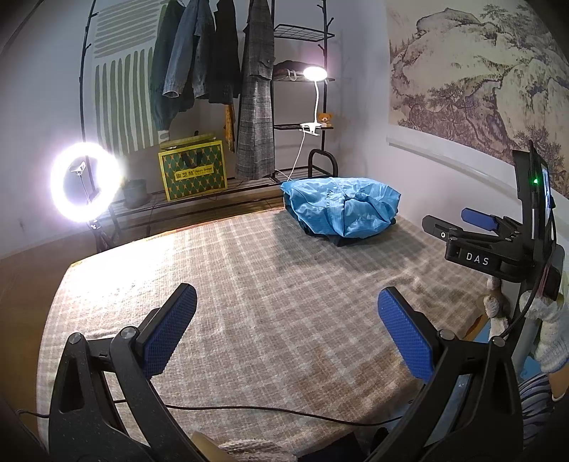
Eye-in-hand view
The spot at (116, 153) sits 80.7 centimeters from the camera.
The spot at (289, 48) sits 124.9 centimeters from the camera.
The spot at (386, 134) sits 122.5 centimeters from the camera.
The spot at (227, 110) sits 93.3 centimeters from the camera.
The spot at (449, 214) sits 93.7 centimeters from the camera.
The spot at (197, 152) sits 96.2 centimeters from the camera.
